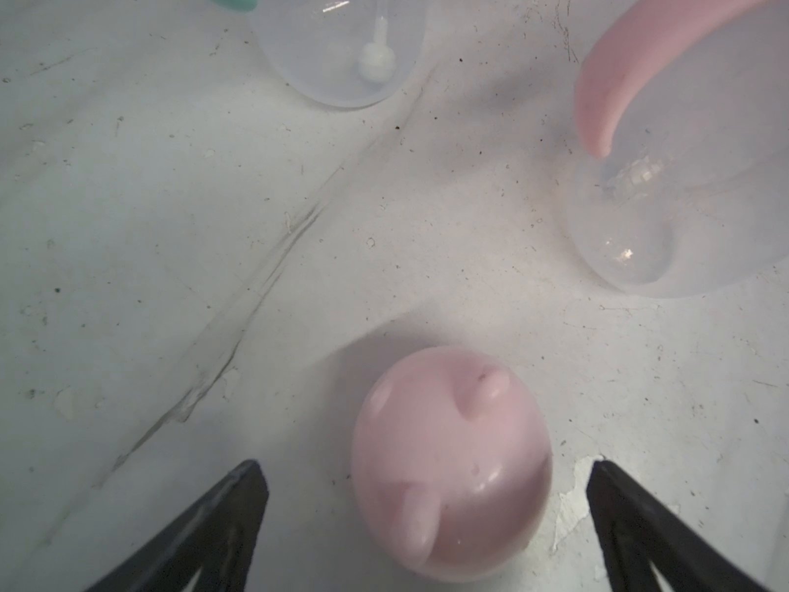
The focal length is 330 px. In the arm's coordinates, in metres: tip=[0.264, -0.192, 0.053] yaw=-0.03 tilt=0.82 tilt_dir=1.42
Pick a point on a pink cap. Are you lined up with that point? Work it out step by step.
Pink cap: at (449, 460)
Going straight down, the gripper lands at: (433, 480)
Offset right in the picture ~ 0.002 m
Offset up in the picture ~ 0.006 m
Picture right, in the arm's axes = (cos(yaw), sin(yaw)) = (cos(-0.03), sin(-0.03)) = (1.000, -0.030)
Picture up, in the arm's axes = (-sin(yaw), cos(yaw)) = (0.030, 1.000)
Move = offset right * picture right + offset up * picture up = 0.002 * (1.000, -0.030) + 0.006 * (0.030, 1.000) = (0.002, 0.006) m
Goal = tip + move = (0.264, -0.192) + (0.002, 0.006) = (0.266, -0.186) m
Length of the move = sqrt(0.002**2 + 0.006**2) = 0.006 m
Lined up (within 0.02 m)? 0.006 < 0.02, so yes
